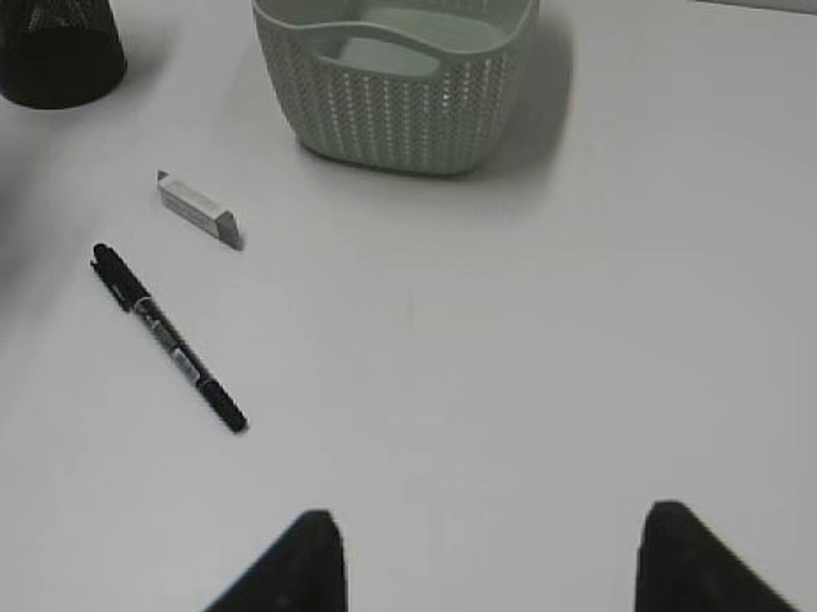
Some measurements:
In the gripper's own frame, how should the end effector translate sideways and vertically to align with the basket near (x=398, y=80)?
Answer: Left 4.4 centimeters, up 3.4 centimeters.
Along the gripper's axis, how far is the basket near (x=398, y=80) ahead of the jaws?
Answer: 37.6 centimeters.
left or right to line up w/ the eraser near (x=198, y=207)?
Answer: Left.
